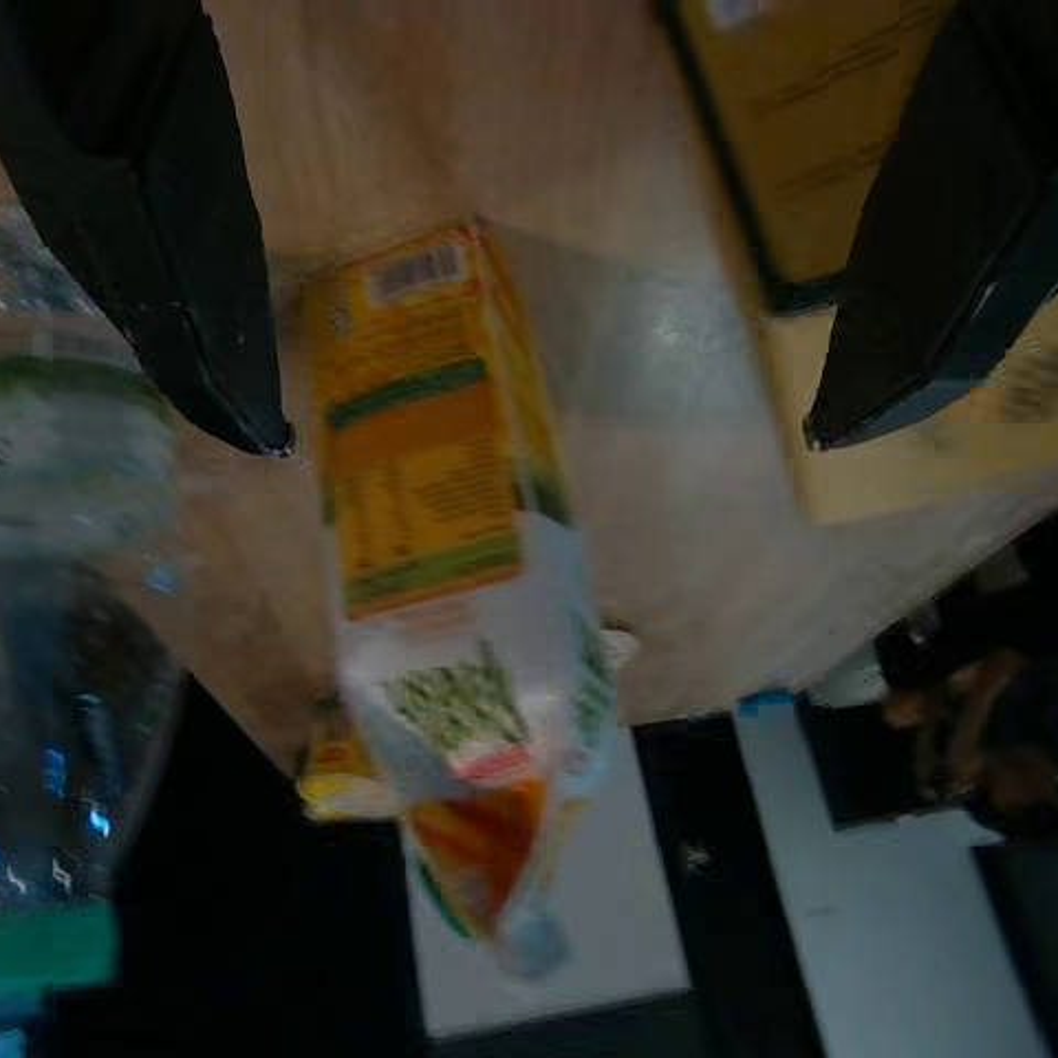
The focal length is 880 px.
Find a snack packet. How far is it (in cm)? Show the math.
Pixel: (472, 673)
Endpoints: (339, 635), (584, 581)
Apparent span = √((584 − 339)² + (635 − 581)²) = 251 px
Physical span ≈ 7.2 cm
Distance = focal length × physical span / apparent span = 880 × 7.2 / 251 = 25.2 cm
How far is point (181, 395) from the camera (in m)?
0.091
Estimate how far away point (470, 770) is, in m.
0.234
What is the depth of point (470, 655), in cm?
23.2
